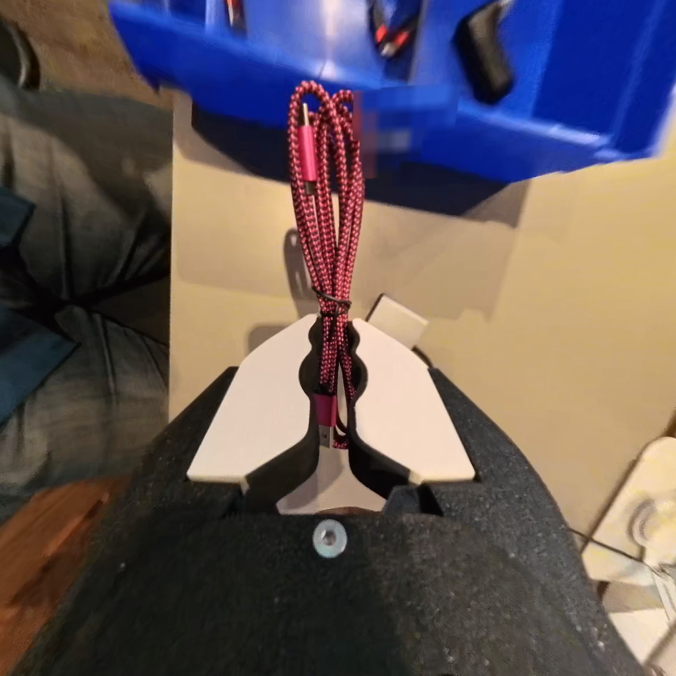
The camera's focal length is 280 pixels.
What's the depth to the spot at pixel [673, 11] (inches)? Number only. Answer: 6.2
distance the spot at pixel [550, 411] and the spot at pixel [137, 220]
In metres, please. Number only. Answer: 0.542
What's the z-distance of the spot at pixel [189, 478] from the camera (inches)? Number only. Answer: 2.5
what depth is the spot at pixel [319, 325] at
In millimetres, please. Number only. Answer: 123
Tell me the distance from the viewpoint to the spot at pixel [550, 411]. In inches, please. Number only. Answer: 12.8
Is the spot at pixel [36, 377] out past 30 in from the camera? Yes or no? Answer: No.
